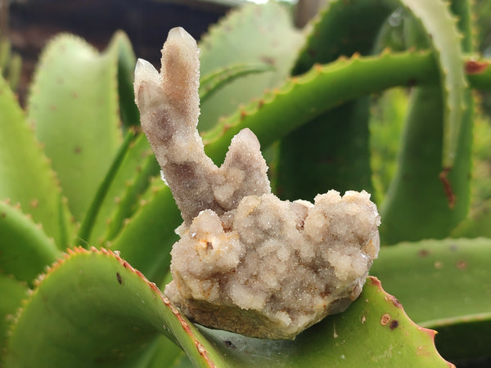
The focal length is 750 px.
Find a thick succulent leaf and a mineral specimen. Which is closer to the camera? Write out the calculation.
Thick succulent leaf: at (319, 96), depth ≈ 38.4 cm
Mineral specimen: at (247, 222), depth ≈ 26.7 cm
Comparison: 26.7 < 38.4
Answer: mineral specimen
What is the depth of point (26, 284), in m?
0.401
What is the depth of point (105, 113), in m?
0.526
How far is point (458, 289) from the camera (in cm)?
38.9
